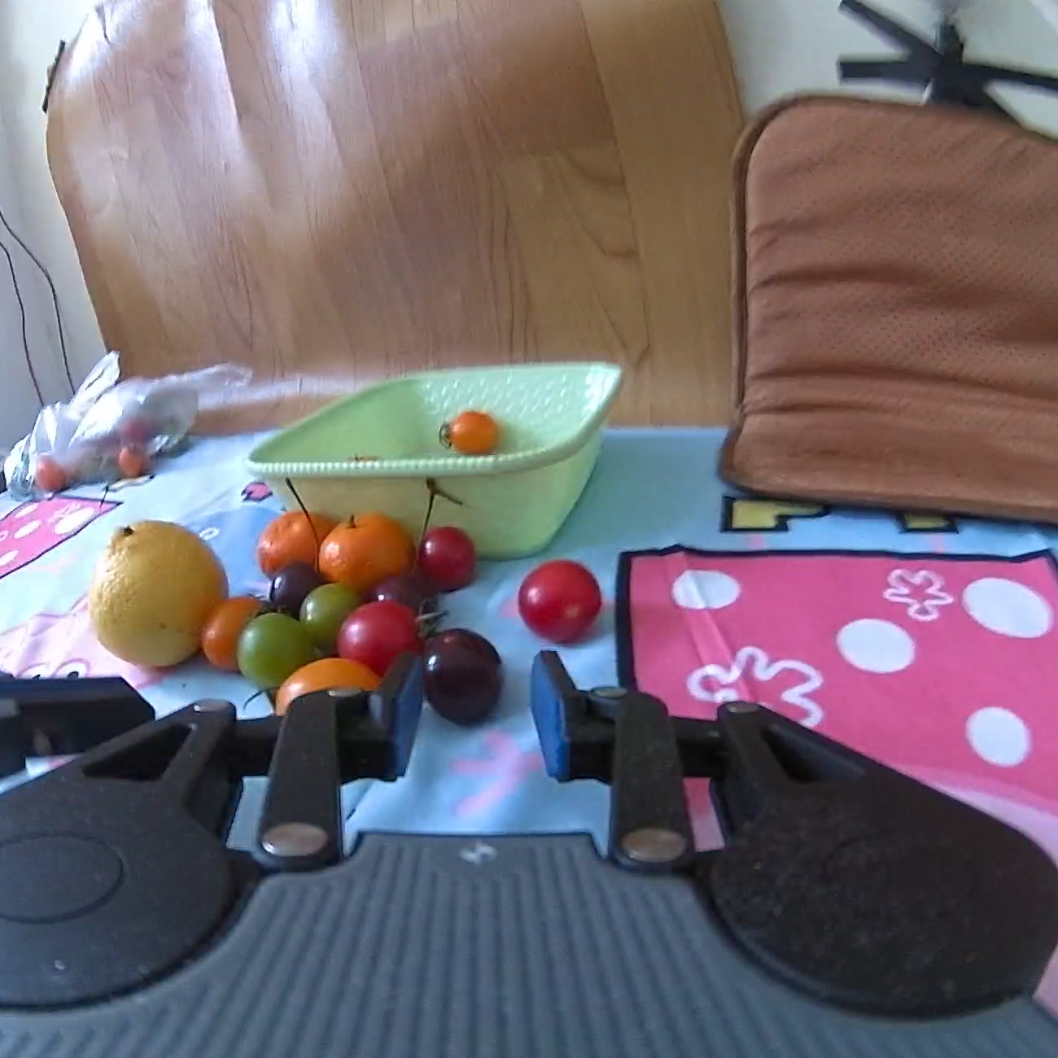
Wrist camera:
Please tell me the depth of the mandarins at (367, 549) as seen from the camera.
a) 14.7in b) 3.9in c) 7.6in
c
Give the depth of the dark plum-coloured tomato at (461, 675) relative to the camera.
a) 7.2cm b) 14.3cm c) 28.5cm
b
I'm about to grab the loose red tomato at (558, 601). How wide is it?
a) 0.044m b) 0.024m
b
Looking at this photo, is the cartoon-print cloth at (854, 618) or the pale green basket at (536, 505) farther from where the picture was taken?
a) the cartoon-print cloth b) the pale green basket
b
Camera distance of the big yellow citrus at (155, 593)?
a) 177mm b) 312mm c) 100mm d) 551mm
a
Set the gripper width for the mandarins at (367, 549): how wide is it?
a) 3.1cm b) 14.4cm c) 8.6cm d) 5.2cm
a
